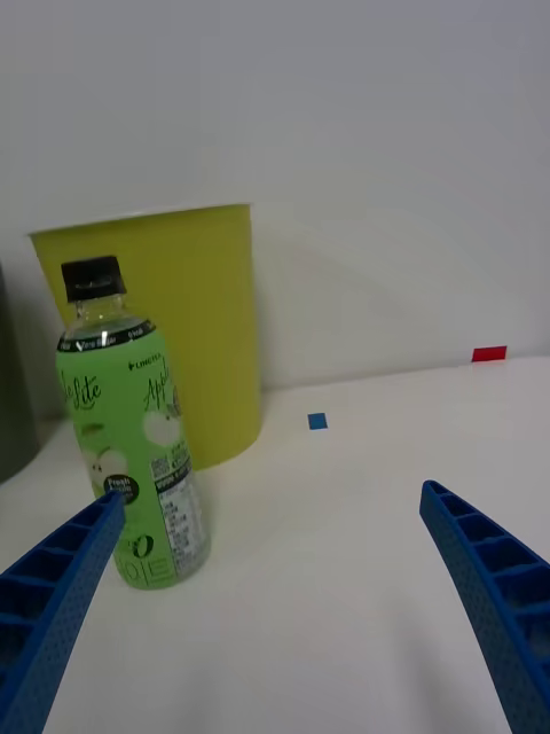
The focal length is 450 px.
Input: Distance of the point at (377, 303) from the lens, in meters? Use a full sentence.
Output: The estimated depth of the point at (377, 303) from the camera is 0.566 m.
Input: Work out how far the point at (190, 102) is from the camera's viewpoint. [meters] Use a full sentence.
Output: The point at (190, 102) is at a depth of 0.478 m.
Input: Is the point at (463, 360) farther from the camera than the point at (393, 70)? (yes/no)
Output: Yes
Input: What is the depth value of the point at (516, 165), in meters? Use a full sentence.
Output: From the look of it, the point at (516, 165) is 0.516 m from the camera.
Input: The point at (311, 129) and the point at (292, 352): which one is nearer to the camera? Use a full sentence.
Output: The point at (311, 129) and the point at (292, 352) differ in depth, and the closer of them is the point at (311, 129).
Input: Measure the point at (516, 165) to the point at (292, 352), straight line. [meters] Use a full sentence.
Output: Measured in 3D, the distance from the point at (516, 165) to the point at (292, 352) is 0.341 m.
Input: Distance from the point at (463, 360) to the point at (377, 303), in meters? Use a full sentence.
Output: The actual distance between the point at (377, 303) and the point at (463, 360) is close to 0.144 m.
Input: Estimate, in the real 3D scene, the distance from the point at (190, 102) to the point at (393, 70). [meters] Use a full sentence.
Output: Going straight from the point at (190, 102) to the point at (393, 70) covers 0.220 m.
